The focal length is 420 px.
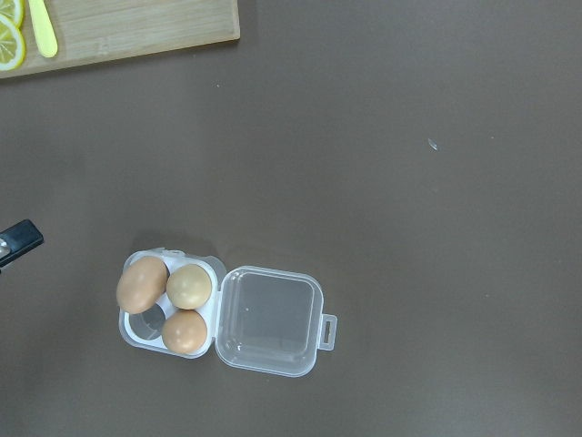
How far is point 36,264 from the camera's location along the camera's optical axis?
1.629 ft

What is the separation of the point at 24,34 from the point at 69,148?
4.97 inches

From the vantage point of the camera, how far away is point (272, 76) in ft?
1.383

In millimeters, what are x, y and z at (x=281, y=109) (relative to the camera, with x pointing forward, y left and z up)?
(423, 11, 108)

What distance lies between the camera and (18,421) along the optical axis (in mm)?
525

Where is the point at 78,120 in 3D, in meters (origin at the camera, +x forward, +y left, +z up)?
(0.468, 0.238, 0.107)

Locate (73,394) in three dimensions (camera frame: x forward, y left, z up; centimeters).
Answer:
(50.5, 26.4, -21.3)

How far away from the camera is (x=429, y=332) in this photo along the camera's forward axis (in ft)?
1.369

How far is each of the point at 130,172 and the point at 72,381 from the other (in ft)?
0.867

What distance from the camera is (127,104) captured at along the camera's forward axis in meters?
0.454

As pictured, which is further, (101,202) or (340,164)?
(101,202)

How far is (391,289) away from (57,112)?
1.352 ft

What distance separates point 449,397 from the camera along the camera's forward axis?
1.377 ft

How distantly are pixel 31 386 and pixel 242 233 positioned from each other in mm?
337

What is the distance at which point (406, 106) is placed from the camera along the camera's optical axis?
40.0cm

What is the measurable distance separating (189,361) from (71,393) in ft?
0.535

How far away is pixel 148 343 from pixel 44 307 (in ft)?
0.531

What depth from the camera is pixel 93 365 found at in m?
0.495

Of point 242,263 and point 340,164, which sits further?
point 242,263

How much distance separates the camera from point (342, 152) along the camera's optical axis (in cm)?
41.6

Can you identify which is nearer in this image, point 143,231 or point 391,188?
point 391,188
